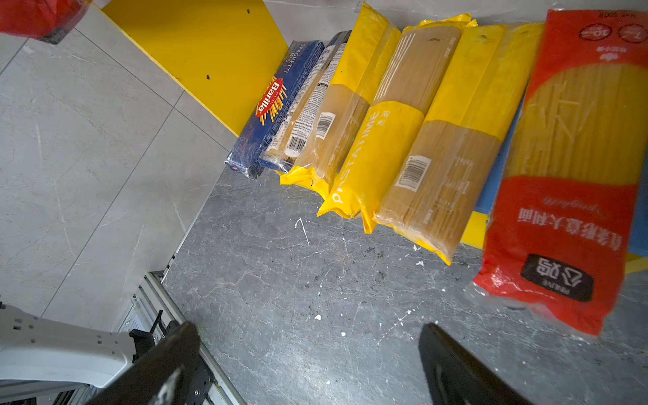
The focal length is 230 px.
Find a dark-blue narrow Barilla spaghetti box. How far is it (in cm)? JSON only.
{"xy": [262, 125], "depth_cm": 39.0}
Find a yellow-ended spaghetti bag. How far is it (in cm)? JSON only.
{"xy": [428, 203], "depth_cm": 23.0}
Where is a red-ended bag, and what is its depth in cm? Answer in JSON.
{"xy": [561, 215], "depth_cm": 17.6}
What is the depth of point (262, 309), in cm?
47.1
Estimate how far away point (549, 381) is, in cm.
26.2
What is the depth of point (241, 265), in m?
0.54
